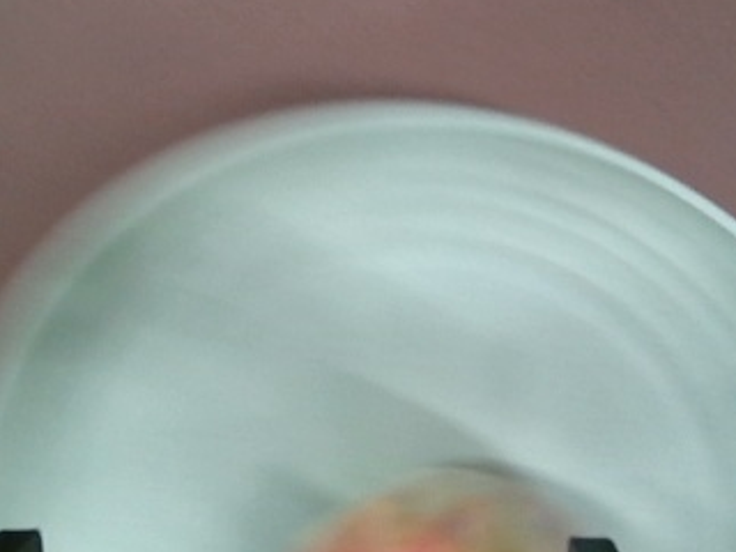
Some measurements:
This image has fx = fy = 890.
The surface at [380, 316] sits 21.7 cm from the camera.
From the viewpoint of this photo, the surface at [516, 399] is 21.7 cm away.
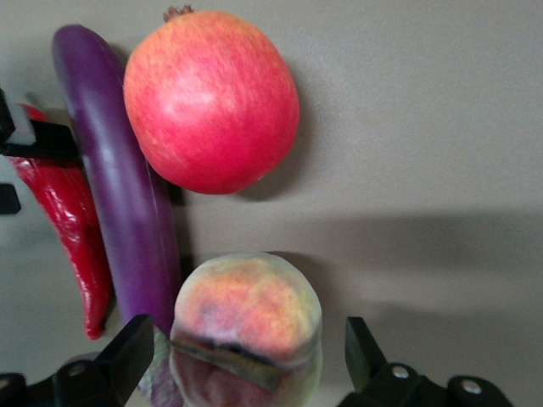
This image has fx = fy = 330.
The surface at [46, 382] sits 10.5 cm from the camera.
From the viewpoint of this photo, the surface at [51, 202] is 19.7 cm away.
